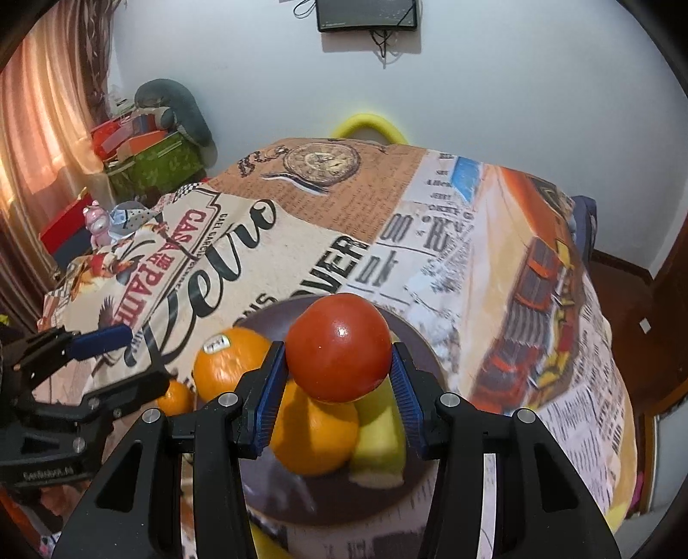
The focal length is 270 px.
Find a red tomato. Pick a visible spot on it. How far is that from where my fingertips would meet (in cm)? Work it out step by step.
Where the fingertips would meet: at (338, 358), depth: about 12.9 cm
Red tomato: at (336, 345), depth: about 9.8 cm
Ahead = object depth - fingertip depth = 9.8 - 12.9 = -3.1 cm
Right of the fingertips: about -0.1 cm
Down from the fingertips: about -1.4 cm
Straight-line distance = sqrt(ahead^2 + right^2 + down^2) = sqrt((-3.1)^2 + (-0.1)^2 + (-1.4)^2) = 3.4 cm
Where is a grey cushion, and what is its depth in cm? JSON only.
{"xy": [174, 104], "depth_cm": 96.5}
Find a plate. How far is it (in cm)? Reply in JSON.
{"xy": [327, 499], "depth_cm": 13.7}
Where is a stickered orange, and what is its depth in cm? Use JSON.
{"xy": [227, 361], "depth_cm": 15.8}
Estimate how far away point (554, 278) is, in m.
0.250
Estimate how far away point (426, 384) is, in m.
0.085
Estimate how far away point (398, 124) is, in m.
0.995
